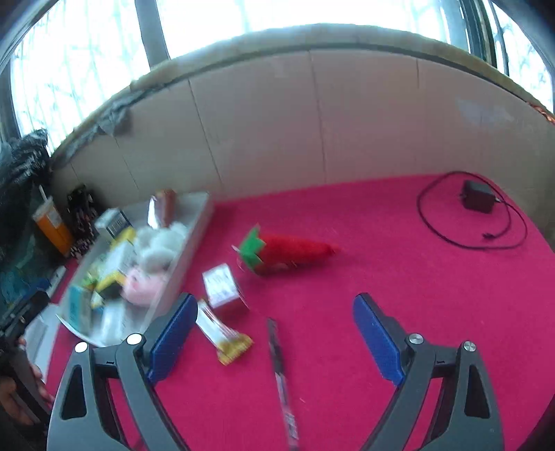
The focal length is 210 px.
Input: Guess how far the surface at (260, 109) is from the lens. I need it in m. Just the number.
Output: 0.302
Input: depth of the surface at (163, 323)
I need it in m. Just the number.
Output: 0.078
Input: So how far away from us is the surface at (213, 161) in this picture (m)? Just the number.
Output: 0.365
